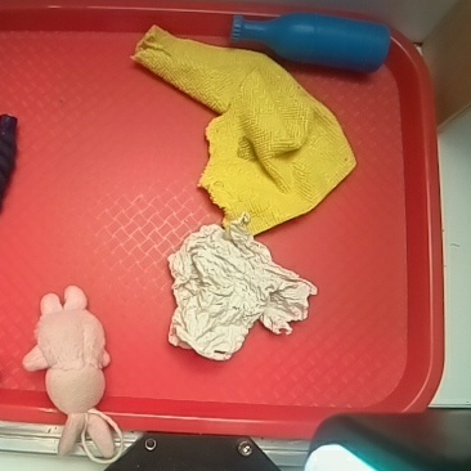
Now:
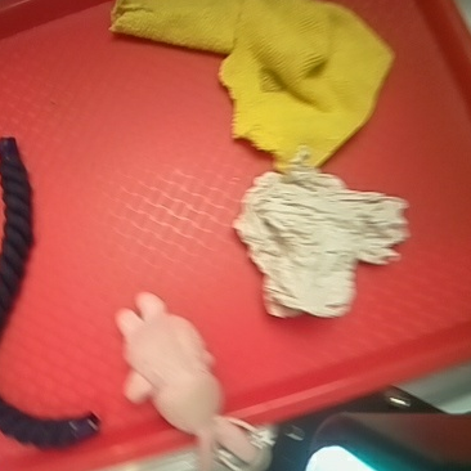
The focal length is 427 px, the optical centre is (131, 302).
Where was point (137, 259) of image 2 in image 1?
[79, 256]
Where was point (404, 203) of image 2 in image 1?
[315, 291]
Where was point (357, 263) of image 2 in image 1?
[256, 325]
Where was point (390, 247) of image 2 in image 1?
[288, 322]
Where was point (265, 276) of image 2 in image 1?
[177, 307]
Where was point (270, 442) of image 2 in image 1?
[129, 445]
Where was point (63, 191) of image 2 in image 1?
[41, 177]
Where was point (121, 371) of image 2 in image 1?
[30, 342]
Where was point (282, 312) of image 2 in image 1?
[177, 342]
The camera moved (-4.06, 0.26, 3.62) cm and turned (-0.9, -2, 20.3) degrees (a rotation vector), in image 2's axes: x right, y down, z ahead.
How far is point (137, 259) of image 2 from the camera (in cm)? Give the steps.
Same point in image 1: (79, 256)
Lens distortion: small
Corrected for the turn = (79, 256) rotated by (0.9, 2, -20.3) degrees = (80, 268)
Parallax in x = 80 - 137 = -57 px
Pixels from centre = 80 - 131 = -51 px
Depth = (focal length * move right - pixels from centre * move ahead) / parallax = (427 * (-4.06) - (-51) * 3.62) / (-57) = (-1733.62 - (-184.62)) / (-57) = -1549 / (-57) = 27.2 cm
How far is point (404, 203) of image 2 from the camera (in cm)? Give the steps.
Same point in image 1: (315, 291)
Lens distortion: too large to triangulate
Estimated depth: about 25.4 cm
